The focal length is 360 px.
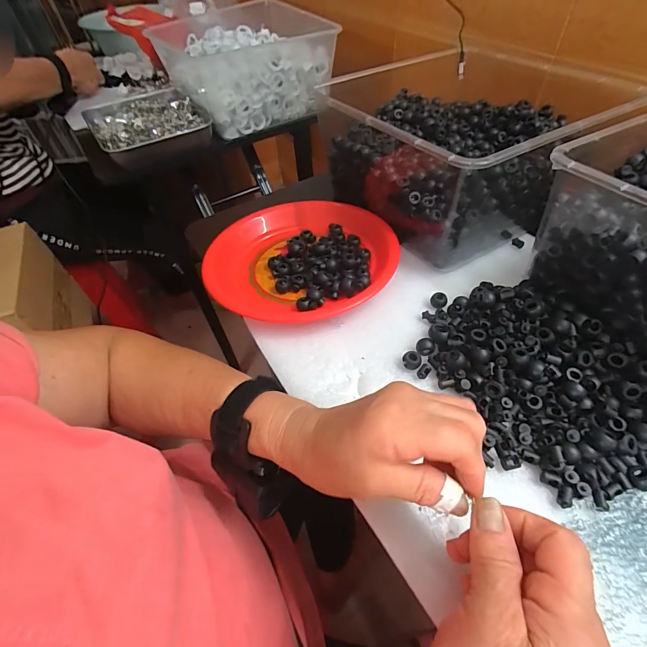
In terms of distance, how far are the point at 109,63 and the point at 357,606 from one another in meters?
1.41

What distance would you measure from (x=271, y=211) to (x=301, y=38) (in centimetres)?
39.8

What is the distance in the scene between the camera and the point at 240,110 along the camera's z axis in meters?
0.67

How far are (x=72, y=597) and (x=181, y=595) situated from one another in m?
0.07

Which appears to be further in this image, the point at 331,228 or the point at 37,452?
the point at 331,228

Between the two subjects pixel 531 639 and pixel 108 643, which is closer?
pixel 531 639

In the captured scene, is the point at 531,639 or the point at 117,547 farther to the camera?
the point at 117,547

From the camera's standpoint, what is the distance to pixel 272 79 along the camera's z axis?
0.65m

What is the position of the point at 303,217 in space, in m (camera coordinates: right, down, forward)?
(-0.027, -0.150, 0.505)

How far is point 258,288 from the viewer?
1.375ft

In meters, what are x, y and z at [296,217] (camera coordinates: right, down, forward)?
(-0.037, -0.150, 0.506)

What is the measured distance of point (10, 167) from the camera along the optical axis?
800mm

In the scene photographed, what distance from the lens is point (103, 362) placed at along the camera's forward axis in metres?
0.30

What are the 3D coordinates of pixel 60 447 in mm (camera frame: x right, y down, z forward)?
(-151, 72, 209)

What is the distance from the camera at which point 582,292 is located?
0.34m

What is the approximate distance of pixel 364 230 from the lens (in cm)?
46.2

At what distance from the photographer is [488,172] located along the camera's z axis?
0.39m

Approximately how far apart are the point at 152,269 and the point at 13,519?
3.217 ft

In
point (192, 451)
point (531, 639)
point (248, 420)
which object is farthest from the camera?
point (192, 451)

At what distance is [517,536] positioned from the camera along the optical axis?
0.630 ft

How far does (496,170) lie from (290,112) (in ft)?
1.64

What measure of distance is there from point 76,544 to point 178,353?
16.5 centimetres

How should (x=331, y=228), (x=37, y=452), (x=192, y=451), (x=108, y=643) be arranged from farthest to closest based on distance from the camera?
(x=331, y=228) > (x=192, y=451) > (x=37, y=452) > (x=108, y=643)
